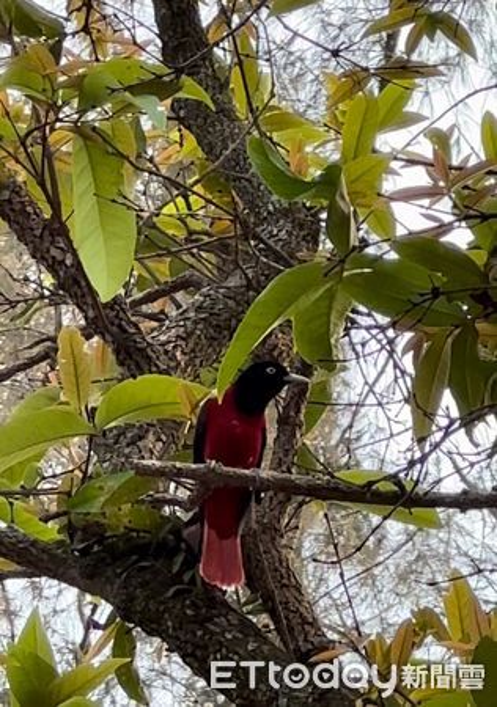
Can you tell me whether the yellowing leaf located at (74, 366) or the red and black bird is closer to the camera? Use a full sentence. Between the red and black bird and the yellowing leaf located at (74, 366), the nearer to the camera turns out to be the yellowing leaf.
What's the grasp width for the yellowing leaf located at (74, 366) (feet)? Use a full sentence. The width across the yellowing leaf located at (74, 366) works out to 0.1 ft.
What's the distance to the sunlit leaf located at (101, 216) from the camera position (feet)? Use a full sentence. The camera depth at the sunlit leaf located at (101, 216) is 4.8 ft.
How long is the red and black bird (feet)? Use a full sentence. From one end to the other, the red and black bird is roughly 0.9 ft.
